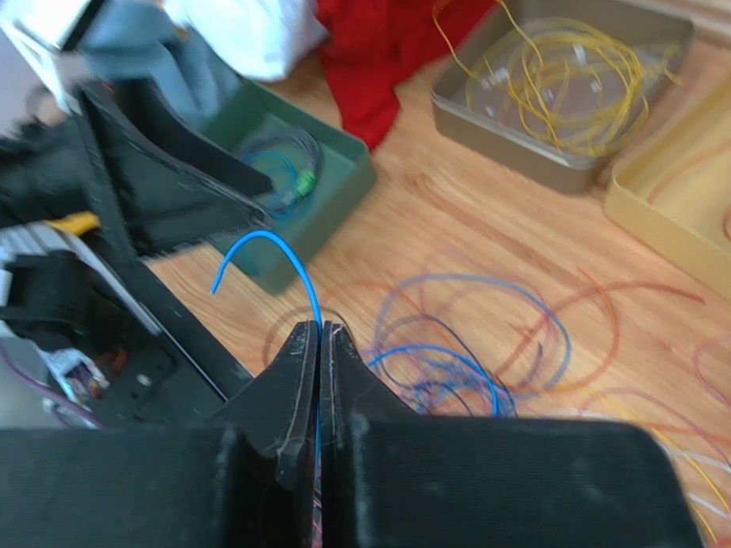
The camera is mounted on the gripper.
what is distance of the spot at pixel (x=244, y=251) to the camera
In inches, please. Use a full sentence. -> The camera is separated from the spot at pixel (x=244, y=251) by 22.5 in.
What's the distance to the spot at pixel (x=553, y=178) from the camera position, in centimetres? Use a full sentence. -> The range from the camera to the spot at pixel (x=553, y=178) is 51.0 cm.
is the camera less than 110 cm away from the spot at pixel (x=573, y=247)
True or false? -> true
